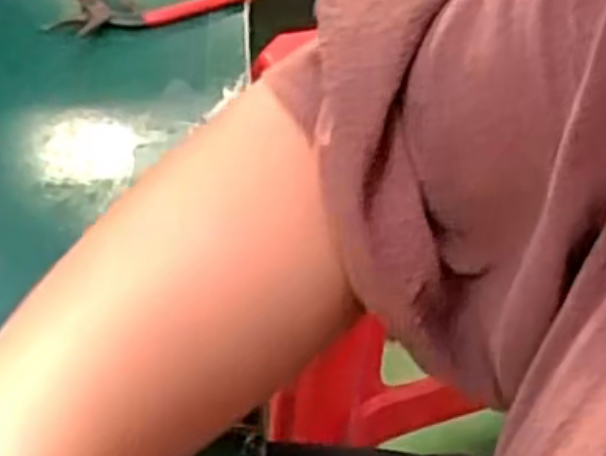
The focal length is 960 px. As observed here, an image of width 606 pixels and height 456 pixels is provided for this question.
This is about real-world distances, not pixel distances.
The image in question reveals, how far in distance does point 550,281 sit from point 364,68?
82 millimetres

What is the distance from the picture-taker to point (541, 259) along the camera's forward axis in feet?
0.866

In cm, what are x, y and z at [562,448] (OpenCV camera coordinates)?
(6.5, 5.5, 23.9)

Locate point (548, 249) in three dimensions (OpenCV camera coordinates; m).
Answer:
(0.067, 0.006, 0.260)

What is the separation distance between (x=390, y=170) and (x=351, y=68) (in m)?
0.033

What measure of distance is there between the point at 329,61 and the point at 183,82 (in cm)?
25.3

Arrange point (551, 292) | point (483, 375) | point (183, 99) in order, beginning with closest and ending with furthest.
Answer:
point (551, 292)
point (483, 375)
point (183, 99)

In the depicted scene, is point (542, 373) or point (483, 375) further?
point (483, 375)

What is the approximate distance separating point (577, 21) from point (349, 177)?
0.078m

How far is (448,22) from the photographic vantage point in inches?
11.15

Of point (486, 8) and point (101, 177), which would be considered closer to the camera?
point (486, 8)

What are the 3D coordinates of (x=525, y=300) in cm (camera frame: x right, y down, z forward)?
(6.6, 2.1, 28.1)

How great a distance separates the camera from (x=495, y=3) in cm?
27.2

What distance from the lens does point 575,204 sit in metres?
0.247

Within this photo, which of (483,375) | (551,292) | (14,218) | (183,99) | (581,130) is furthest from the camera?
(183,99)

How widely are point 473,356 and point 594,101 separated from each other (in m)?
0.128

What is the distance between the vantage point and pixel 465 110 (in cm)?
28.2

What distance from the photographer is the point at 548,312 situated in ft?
0.899

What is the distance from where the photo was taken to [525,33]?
0.267 meters

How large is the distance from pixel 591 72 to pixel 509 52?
42 mm

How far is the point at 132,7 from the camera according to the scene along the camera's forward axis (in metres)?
0.569

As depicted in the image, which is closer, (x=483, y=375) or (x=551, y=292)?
(x=551, y=292)

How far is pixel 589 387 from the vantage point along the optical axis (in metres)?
0.239
